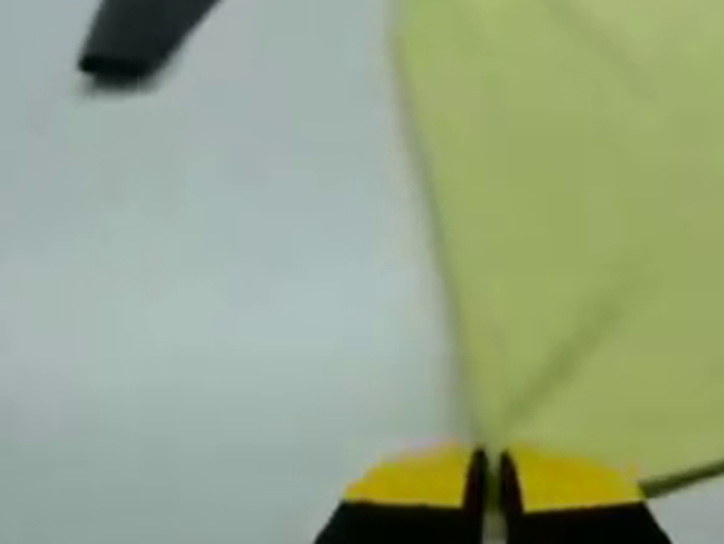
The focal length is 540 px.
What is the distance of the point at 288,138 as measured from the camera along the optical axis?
0.192 meters

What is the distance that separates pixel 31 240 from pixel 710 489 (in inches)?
9.75

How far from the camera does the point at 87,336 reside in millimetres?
166

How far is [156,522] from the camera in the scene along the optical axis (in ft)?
0.451

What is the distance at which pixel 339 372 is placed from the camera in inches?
5.98

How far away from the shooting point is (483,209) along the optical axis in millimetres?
169

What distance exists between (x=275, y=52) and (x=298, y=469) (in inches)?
6.47

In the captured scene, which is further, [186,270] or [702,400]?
[186,270]

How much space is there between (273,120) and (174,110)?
0.047 m

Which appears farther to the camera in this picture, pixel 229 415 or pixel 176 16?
pixel 176 16

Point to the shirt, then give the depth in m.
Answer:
(694,174), 0.163 m

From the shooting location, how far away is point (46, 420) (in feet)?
0.507

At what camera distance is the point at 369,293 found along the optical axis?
0.530 feet

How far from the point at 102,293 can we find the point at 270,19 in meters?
0.141

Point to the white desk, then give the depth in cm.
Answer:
(36, 313), 17.2 cm

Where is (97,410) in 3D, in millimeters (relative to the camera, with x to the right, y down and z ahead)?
(-86, 45, 155)

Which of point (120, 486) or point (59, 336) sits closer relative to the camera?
point (120, 486)

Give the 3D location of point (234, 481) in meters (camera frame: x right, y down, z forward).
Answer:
(-0.038, 0.058, 0.141)

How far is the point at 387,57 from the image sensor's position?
207 mm
